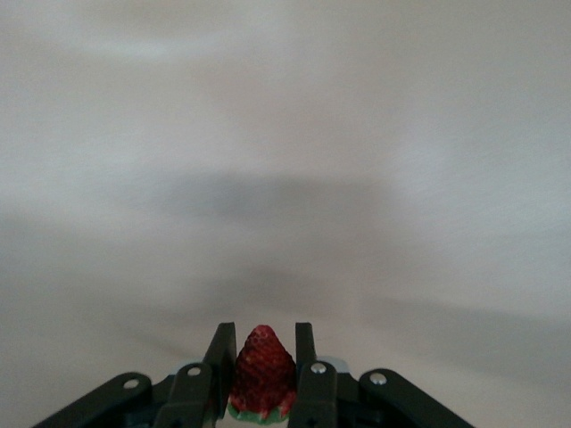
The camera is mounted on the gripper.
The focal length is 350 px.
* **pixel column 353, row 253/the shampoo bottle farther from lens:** not in view
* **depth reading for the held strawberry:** 5.5 inches
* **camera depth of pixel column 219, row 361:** 5.0 inches
